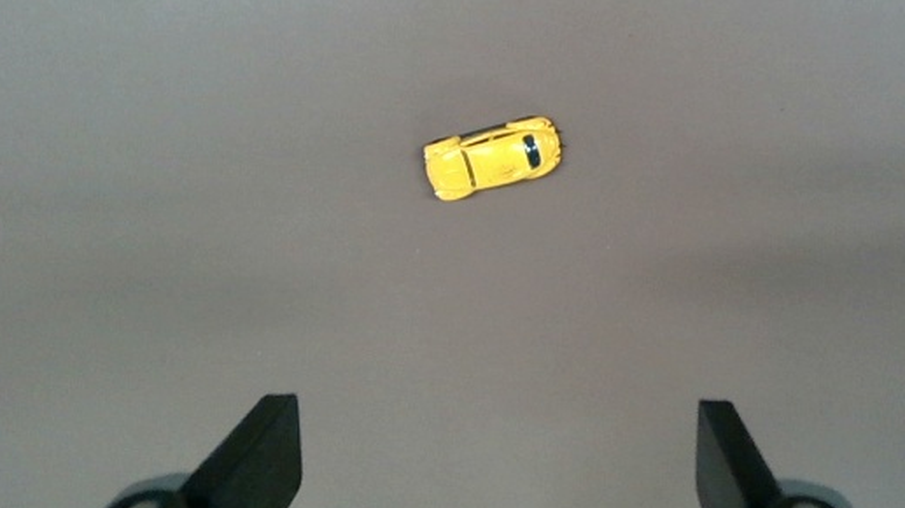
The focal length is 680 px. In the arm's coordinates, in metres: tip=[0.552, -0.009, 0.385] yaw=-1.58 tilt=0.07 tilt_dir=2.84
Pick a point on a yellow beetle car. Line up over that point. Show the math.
Yellow beetle car: at (515, 151)
Spot straight below the gripper: (538, 162)
Gap right in the picture ≈ -0.017 m
Gap up in the picture ≈ 0.009 m
Picture right, in the arm's axes = (cos(yaw), sin(yaw)) = (cos(-1.58), sin(-1.58)) = (-0.009, -1.000)
Picture up, in the arm's axes = (-sin(yaw), cos(yaw)) = (1.000, -0.009)
Move = gap right · picture right + gap up · picture up = -0.017 · (-0.009, -1.000) + 0.009 · (1.000, -0.009) = (0.009, 0.017) m
Target = tip + move = (0.552, -0.009) + (0.009, 0.017) = (0.561, 0.008) m
Length of the move = √(0.009² + 0.017²) = 0.019 m
Lined up already (within 0.02 m)? 0.019 < 0.02, so yes
